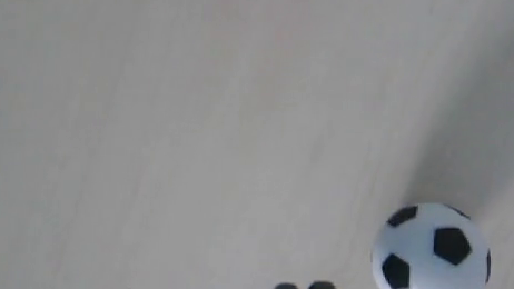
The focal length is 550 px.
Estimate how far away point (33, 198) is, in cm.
19.2
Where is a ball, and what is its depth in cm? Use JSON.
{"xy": [430, 252], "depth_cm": 15.2}
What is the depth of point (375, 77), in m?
0.172
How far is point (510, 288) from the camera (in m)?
0.189
